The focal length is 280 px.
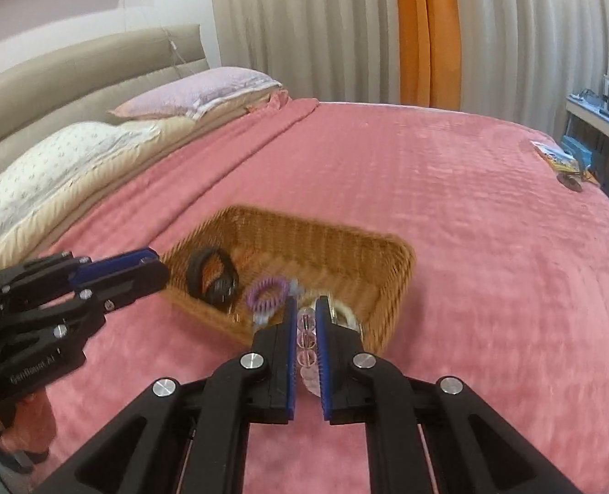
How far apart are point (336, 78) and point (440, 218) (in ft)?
5.53

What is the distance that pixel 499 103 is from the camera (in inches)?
53.74

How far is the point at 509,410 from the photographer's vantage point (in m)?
0.19

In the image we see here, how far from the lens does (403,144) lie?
2.406 feet

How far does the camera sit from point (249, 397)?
0.229 ft

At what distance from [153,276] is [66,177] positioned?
2.025ft

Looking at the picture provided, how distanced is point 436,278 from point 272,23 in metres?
2.09

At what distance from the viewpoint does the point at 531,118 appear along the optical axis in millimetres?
1307

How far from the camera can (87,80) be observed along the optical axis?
0.79 m

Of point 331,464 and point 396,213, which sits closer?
point 331,464

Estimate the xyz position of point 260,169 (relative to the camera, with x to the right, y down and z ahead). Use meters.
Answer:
(-0.107, -0.189, 0.666)

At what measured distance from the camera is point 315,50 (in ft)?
5.25

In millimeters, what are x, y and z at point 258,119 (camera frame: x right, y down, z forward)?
(-184, -501, 1027)

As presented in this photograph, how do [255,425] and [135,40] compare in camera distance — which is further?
[135,40]

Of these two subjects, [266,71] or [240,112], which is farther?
[266,71]

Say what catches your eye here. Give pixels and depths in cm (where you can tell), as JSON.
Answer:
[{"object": "black band", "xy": [212, 277]}, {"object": "clear bead bracelet", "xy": [306, 350]}, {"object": "padded headboard", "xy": [78, 64]}, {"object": "wicker basket", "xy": [353, 247], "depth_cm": 34.8}, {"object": "purple coil hair tie", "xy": [267, 295]}]

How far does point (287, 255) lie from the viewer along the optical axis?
399 mm

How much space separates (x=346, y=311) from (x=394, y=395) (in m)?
0.23
